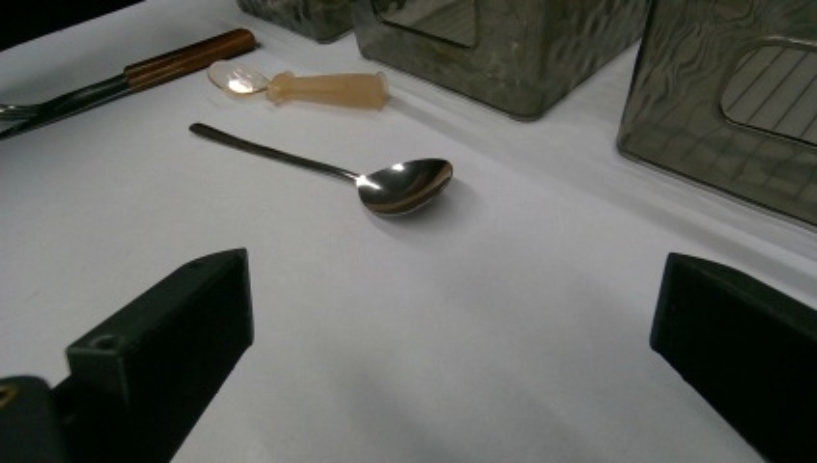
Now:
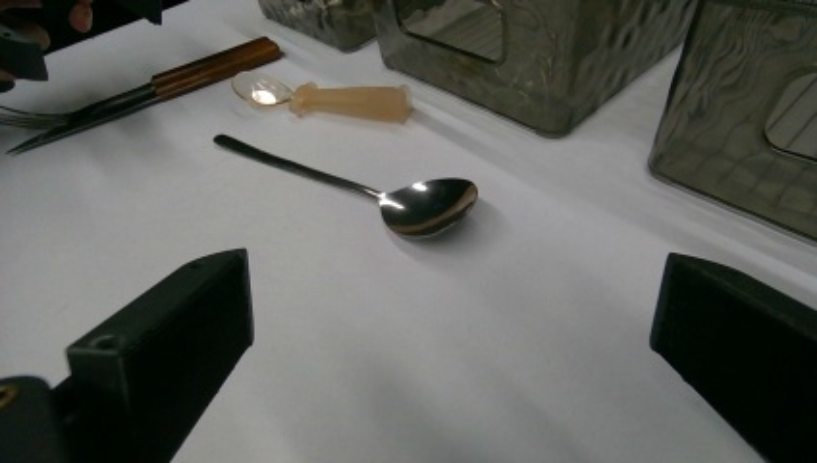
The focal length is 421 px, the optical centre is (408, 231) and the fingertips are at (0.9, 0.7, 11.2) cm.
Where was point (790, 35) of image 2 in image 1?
[740, 13]
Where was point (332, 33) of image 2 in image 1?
[309, 25]
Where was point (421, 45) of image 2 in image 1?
[397, 34]
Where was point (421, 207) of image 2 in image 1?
[397, 187]
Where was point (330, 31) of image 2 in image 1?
[307, 23]
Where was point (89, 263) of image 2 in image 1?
[62, 250]
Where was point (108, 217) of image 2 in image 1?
[82, 205]
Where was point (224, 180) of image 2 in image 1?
[200, 167]
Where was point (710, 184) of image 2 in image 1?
[674, 160]
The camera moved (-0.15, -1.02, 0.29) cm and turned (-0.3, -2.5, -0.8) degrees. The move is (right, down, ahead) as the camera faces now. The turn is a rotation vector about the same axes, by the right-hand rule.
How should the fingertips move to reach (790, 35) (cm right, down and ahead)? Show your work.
In image 1: (740, 13)
Lens distortion: small
Without the rotation = (740, 13) rotated by (0.3, 2.5, 0.8) degrees = (775, 7)
Parallax in y = 7 − 35 = -28 px
Pixels from centre = 7 − 231 = -224 px
Depth = (focal length × move down − pixels from centre × move ahead) ÷ parallax = (421 × (-1.02) − (-224) × 0.29) ÷ (-28) = (-429.42 − (-64.96)) ÷ (-28) = -364.46 ÷ (-28) = 13.0 cm
Right of the camera = (x − centre x) × depth ÷ focal length = (790 − 408) × 13.0 ÷ 421 = 11.8 cm
Down from the camera = (y − centre y) × depth ÷ focal length = (35 − 231) × 13.0 ÷ 421 = -6.1 cm
Offset = (right, down, depth) − fingertips = (11.8, -6.1, 13.0) − (0.9, 0.7, 11.2) = (10.9, -6.8, 1.8) cm
If I closed now, would that point be between the fingertips? no
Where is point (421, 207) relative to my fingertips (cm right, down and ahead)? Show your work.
In image 1: (397, 187)
Lens distortion: small
Without the rotation = (397, 187) rotated by (0.3, 2.5, 0.8) degrees = (416, 185)
Parallax in y = 185 − 207 = -22 px
Pixels from centre = 185 − 231 = -46 px
Depth = (focal length × move down − pixels from centre × move ahead) ÷ parallax = (421 × (-1.02) − (-46) × 0.29) ÷ (-22) = (-429.42 − (-13.34)) ÷ (-22) = -416.08 ÷ (-22) = 18.9 cm
Right of the camera = (x − centre x) × depth ÷ focal length = (421 − 408) × 18.9 ÷ 421 = 0.6 cm
Down from the camera = (y − centre y) × depth ÷ focal length = (207 − 231) × 18.9 ÷ 421 = -1.1 cm
Offset = (right, down, depth) − fingertips = (0.6, -1.1, 18.9) − (0.9, 0.7, 11.2) = (-0.3, -1.8, 7.7) cm
If I closed now, would that point be between the fingertips? no
